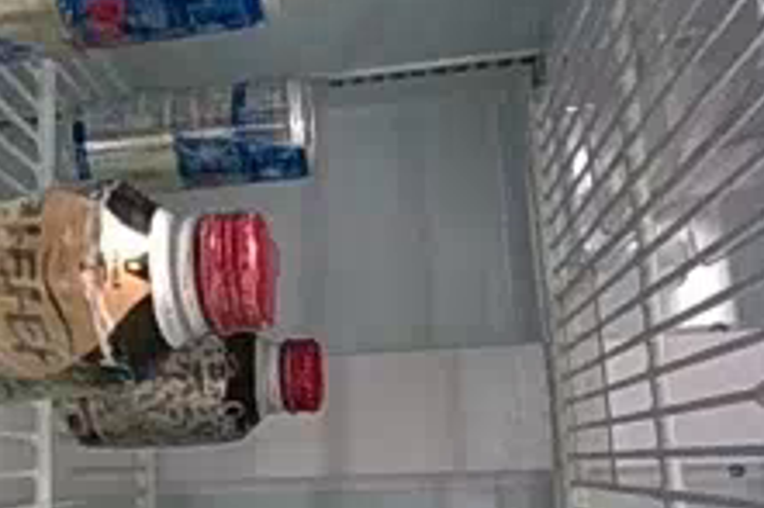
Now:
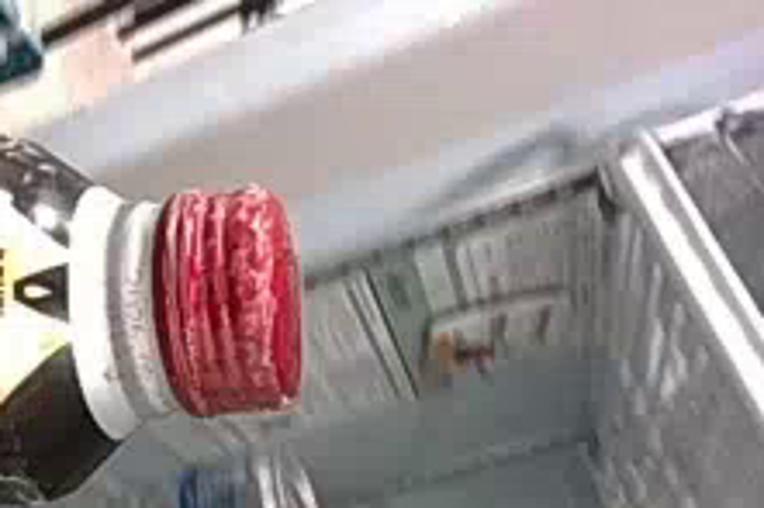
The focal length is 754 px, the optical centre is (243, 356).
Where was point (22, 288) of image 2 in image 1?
moved
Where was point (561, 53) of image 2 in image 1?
out of view
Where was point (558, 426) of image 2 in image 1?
[511, 38]
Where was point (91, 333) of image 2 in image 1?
moved
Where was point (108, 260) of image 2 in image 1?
moved
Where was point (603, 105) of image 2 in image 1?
out of view
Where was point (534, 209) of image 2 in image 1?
out of view
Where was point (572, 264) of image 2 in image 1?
out of view
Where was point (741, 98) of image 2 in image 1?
out of view
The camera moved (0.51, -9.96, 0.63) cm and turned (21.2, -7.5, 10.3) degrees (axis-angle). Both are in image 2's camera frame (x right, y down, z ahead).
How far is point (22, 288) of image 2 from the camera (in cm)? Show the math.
In image 1: it moved, so can't triangulate
Depth ≈ 11.3 cm
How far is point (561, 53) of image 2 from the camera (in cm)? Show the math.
In image 1: out of view, so can't triangulate
Depth ≈ 23.6 cm
